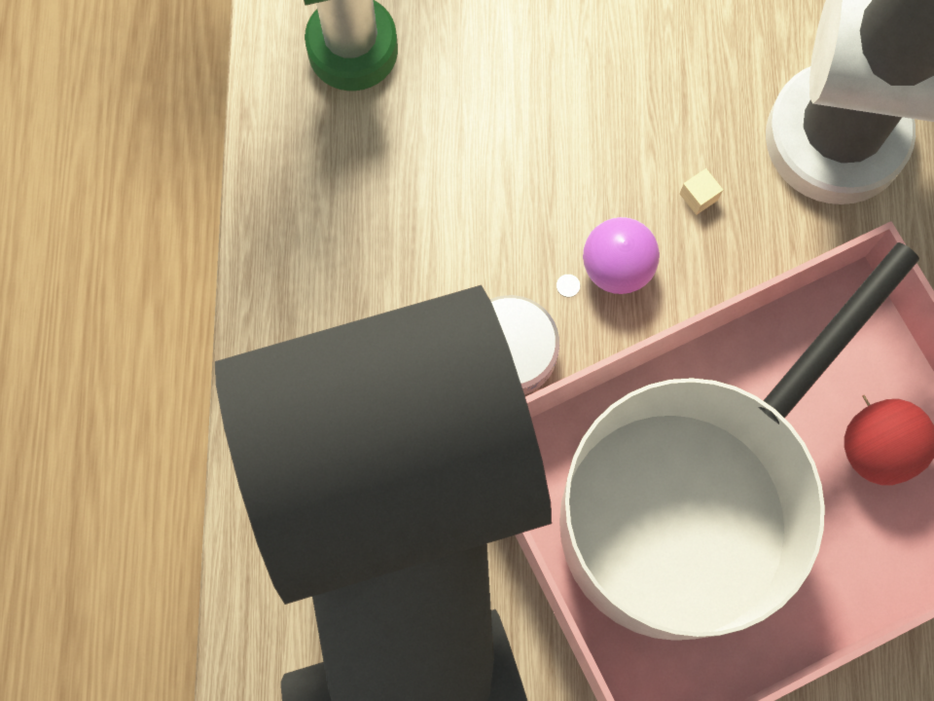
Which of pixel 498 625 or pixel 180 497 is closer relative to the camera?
pixel 498 625

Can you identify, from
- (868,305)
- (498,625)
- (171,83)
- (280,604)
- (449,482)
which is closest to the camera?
(449,482)

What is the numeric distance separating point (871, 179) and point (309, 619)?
24.53 inches

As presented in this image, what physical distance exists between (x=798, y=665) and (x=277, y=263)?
56.9 centimetres

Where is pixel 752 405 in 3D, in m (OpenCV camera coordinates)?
(0.228, 0.044, 1.079)

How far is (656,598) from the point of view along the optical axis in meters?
1.134

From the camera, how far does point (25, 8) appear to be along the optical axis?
211.3 centimetres

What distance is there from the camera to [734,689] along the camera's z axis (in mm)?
1119

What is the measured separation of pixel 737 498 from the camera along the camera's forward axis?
1.156 meters

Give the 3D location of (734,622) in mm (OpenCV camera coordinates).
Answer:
(219, 223, 1108)

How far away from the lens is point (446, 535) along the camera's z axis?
522 millimetres

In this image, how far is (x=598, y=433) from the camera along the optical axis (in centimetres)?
112.0

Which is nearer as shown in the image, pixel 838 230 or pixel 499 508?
pixel 499 508

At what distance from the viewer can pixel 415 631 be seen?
565mm

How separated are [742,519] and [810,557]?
0.120m

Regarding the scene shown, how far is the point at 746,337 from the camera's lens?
47.13 inches

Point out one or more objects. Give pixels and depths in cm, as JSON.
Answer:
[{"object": "pot", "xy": [705, 493], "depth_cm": 115.7}, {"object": "cube", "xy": [700, 191], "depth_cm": 120.9}]

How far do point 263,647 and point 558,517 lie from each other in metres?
0.272
